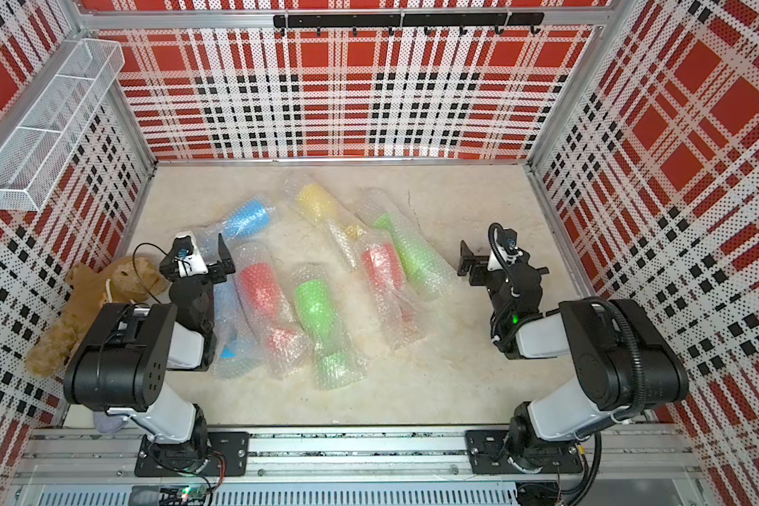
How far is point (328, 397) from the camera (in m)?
0.82
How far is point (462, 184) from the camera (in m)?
1.20
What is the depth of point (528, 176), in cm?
122.2
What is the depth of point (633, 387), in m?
0.45
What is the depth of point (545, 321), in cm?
62.1
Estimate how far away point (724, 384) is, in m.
0.69
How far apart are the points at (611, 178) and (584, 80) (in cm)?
25.4
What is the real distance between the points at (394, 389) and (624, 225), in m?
0.63
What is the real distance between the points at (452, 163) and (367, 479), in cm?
88.8
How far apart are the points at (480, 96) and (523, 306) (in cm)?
62.1
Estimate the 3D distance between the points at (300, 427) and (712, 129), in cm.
91.4
